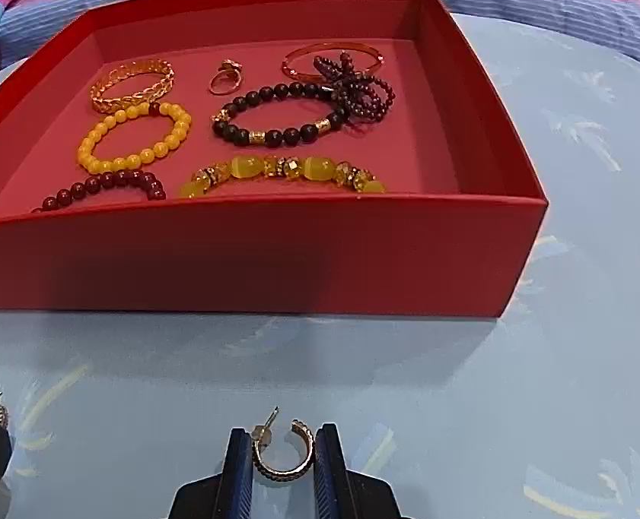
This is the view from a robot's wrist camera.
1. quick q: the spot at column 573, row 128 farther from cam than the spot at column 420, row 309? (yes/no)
yes
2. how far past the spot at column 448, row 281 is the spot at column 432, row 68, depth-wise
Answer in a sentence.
The spot at column 432, row 68 is farther by 11.8 centimeters.
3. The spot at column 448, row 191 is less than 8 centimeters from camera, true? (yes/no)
no
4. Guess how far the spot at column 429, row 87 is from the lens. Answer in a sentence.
It's 25.2 centimeters away.
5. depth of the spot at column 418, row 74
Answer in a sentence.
The spot at column 418, row 74 sits about 26.3 centimeters away.
